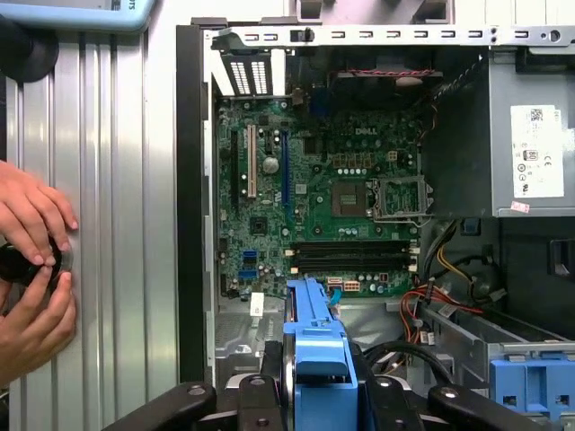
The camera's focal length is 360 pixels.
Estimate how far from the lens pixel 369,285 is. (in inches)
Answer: 16.8 in
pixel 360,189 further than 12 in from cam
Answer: Yes
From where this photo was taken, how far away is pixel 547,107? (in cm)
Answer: 29.5 cm
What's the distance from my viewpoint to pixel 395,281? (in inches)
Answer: 17.1 in
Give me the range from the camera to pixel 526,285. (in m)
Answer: 0.393 m
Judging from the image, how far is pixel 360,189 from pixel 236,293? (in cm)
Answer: 19.5 cm
